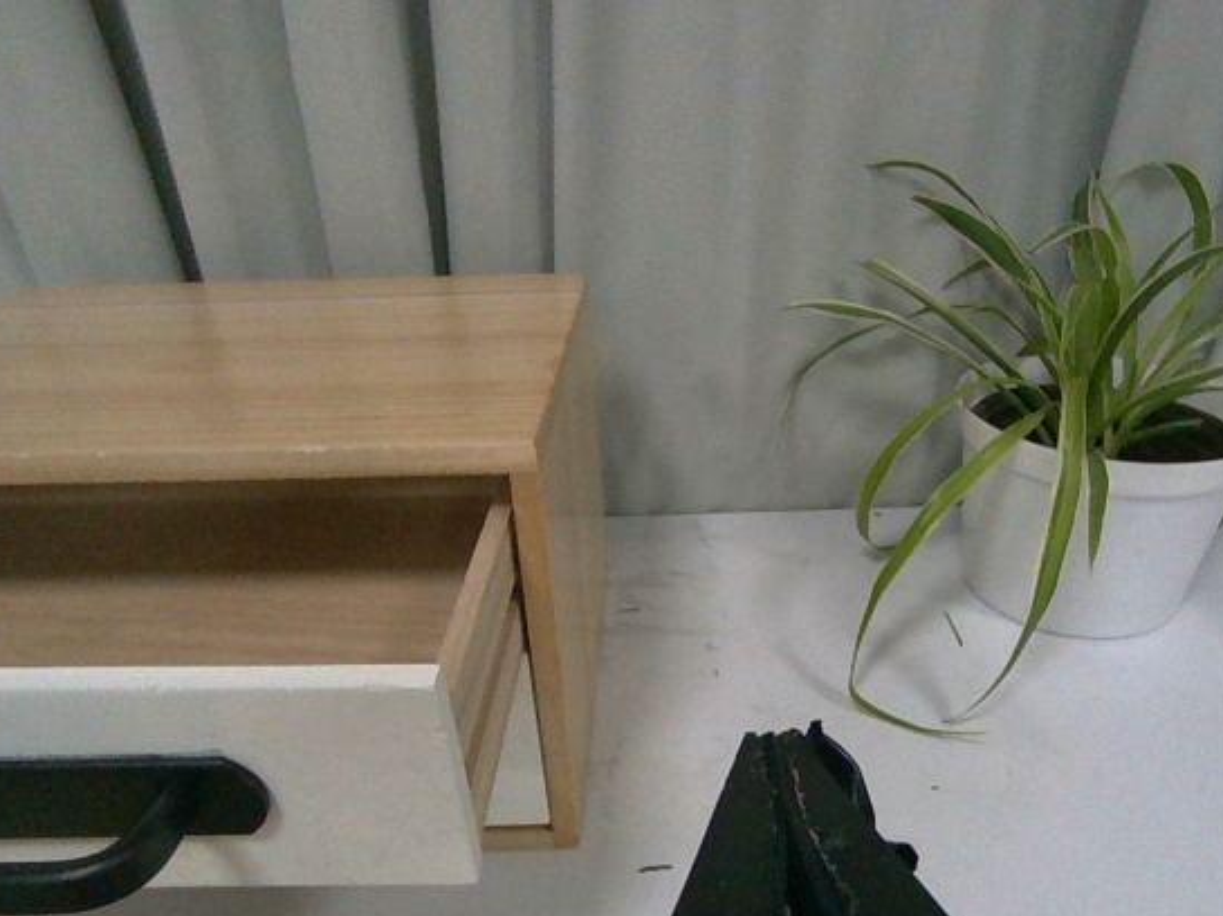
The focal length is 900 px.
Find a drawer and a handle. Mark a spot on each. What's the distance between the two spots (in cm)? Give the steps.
Drawer: at (236, 775), depth ≈ 23.4 cm
Handle: at (79, 822), depth ≈ 23.9 cm
Gap in the image plane ≈ 4.8 cm
Depth gap = 23.9 - 23.4 = 0.5 cm
Straight-line distance = √(gap in the image plane² + depth gap²) = √(4.8² + 0.5²) = 4.8 cm
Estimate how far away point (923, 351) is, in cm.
64.2
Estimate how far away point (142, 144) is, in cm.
56.3
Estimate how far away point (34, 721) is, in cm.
22.8
